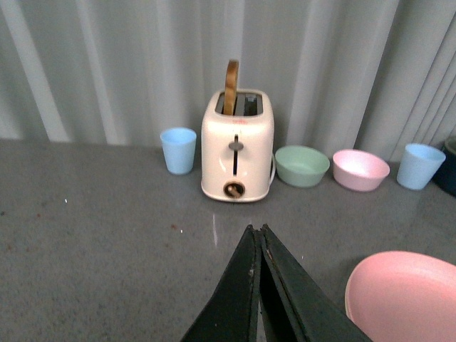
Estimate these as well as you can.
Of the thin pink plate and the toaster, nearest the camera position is the thin pink plate.
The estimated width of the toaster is 12.3 cm.
